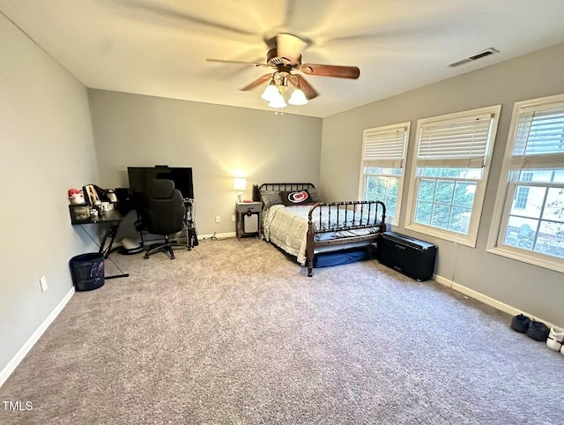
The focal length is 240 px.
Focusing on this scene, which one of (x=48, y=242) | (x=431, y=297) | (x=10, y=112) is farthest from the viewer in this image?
(x=431, y=297)

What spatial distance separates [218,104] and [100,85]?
5.60 feet

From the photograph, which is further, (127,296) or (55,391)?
(127,296)

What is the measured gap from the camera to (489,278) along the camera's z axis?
2.61m

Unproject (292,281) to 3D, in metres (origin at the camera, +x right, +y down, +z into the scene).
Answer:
(0.13, 0.86, 3.00)

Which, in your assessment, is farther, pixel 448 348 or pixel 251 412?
pixel 448 348

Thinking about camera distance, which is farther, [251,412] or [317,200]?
[317,200]

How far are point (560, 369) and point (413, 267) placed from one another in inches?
56.7

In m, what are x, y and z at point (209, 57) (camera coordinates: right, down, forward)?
(-0.75, -1.60, 2.48)

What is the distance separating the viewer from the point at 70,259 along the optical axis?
2621 millimetres

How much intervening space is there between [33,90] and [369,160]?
13.9 feet

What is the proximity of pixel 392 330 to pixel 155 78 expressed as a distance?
3.92 meters

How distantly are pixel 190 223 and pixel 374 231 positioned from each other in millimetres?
3045

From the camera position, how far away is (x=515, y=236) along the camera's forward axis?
8.06ft

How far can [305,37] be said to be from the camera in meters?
2.06

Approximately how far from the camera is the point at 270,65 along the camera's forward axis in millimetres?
2215

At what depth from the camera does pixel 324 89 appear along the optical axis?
3.39 m

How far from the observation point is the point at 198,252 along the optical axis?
3902 mm

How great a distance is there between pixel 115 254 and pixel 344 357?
367 centimetres

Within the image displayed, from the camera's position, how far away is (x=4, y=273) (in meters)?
1.63

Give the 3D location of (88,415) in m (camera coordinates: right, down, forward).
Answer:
(-1.08, 1.13, 1.34)

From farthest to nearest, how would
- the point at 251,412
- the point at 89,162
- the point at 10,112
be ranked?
1. the point at 89,162
2. the point at 10,112
3. the point at 251,412

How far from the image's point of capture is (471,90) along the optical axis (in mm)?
2695
